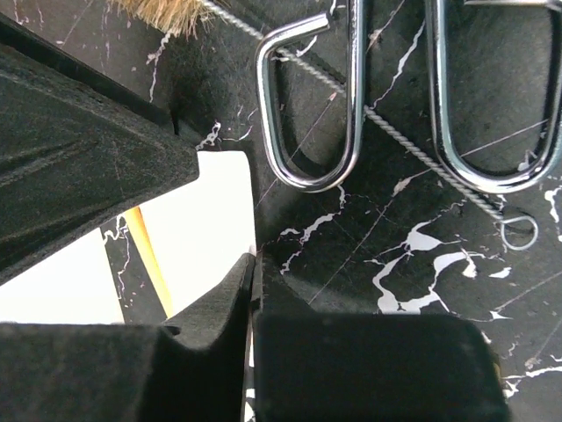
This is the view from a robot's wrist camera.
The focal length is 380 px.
is the camera less than 6 cm away from the point at [506, 219]
Answer: No.
i need the depth for the point at [537, 122]
Reply in plain English.
Answer: 9.3 cm, roughly.
How much distance separates the camera from the point at [172, 202]? Reply in plain English.
Answer: About 16.0 cm from the camera.
Please determine whether the point at [325, 91] is closer to the camera than the point at [388, 287].
Answer: Yes.
the depth at the point at [68, 143]? Reply in plain English.
Answer: It's roughly 9.4 cm from the lens.
Tell me the distance from the viewpoint to the point at [134, 119]. Reply in plain English.
Answer: It's about 10.3 cm away.
